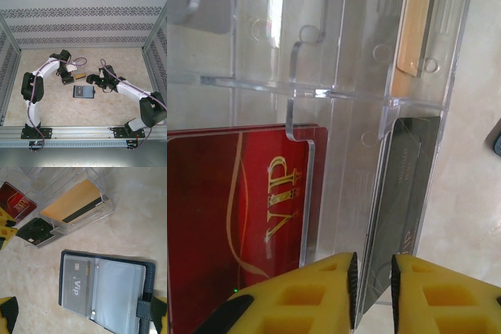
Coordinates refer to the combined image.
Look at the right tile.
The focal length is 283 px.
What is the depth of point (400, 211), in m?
0.12
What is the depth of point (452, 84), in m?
0.14
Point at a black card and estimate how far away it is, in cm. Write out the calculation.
Position in the image: (402, 184)
Opposite edges: (379, 297), (418, 117)
Apparent size = √((418 − 379)² + (297 − 117)²) = 184 px
True size ≈ 8.3 cm
Depth = focal length × true size ÷ apparent size = 283 × 8.3 ÷ 184 = 12.8 cm
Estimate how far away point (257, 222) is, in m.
0.09
